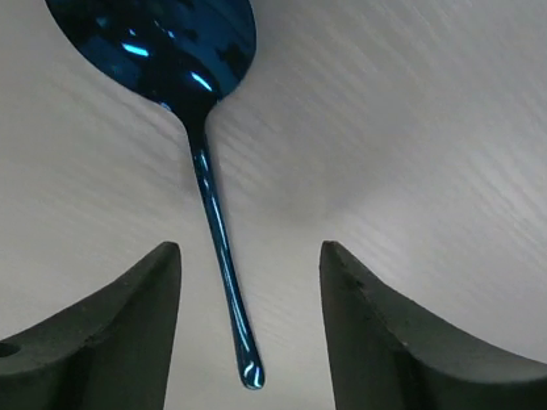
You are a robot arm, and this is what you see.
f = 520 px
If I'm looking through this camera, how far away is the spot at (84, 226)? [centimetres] Roughly 16 cm.
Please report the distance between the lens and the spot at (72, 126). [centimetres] Roughly 14 cm.
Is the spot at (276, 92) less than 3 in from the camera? No.
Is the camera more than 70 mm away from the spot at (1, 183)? Yes.
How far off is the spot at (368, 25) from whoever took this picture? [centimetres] Roughly 11 cm.
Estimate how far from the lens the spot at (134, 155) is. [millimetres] Roughly 142 mm.
